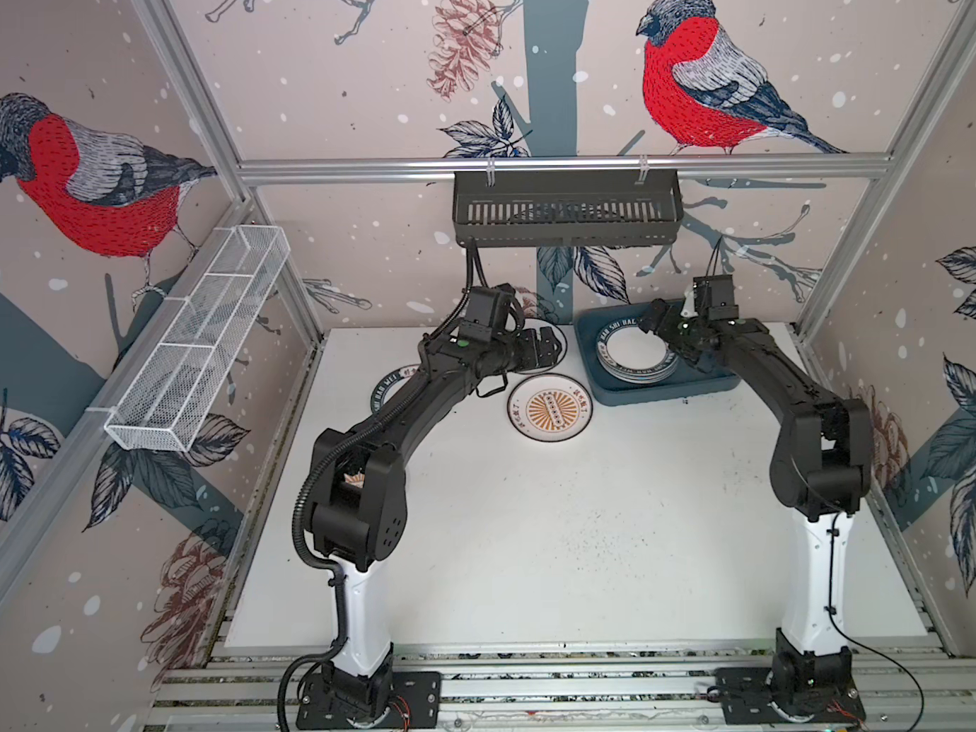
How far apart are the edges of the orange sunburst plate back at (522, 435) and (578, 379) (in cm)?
17.8
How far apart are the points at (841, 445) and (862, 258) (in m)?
0.632
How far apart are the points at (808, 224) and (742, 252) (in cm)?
13.2
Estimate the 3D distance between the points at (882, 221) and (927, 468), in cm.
47.5
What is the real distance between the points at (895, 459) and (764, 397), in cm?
48.8
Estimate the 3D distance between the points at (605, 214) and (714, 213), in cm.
21.9
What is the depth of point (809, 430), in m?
0.585
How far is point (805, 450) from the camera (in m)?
0.587
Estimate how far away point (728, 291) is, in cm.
81.9
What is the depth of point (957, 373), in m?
0.803
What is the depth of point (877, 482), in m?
1.019
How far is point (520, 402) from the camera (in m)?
1.085
